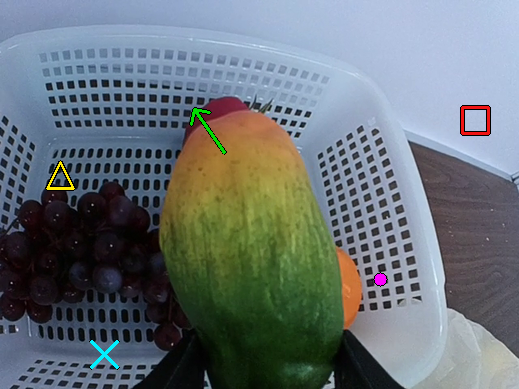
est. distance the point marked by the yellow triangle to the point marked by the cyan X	0.157 m
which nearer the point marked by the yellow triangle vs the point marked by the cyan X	The point marked by the cyan X
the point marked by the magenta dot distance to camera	0.205 m
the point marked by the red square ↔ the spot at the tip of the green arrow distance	0.475 m
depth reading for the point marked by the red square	0.380 m
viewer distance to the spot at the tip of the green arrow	0.226 m
